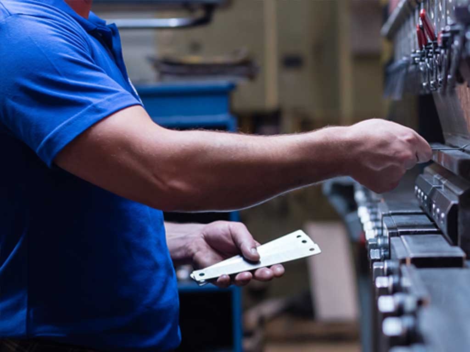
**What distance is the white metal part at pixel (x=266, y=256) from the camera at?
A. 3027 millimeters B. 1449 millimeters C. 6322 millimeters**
B

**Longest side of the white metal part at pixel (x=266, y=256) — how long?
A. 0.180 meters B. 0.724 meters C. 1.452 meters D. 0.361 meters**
A

